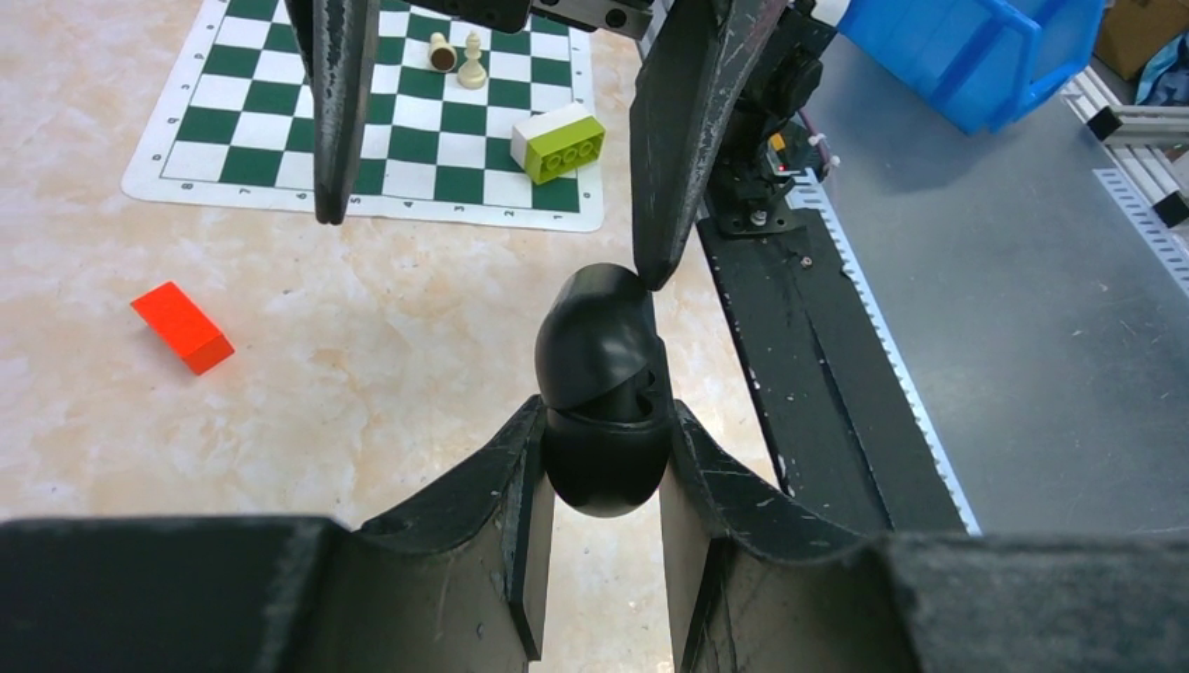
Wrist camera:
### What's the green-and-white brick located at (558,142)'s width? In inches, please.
Around 1.9 in across.

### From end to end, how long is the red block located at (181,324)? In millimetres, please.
I'd guess 56 mm.

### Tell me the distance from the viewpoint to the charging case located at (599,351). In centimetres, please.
Estimated at 10.7 cm.

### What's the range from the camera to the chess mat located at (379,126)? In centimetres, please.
The chess mat located at (379,126) sits about 48.0 cm away.

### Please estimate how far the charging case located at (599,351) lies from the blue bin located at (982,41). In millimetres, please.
Around 641 mm.

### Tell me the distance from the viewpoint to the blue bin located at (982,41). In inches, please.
Maybe 22.1 in.

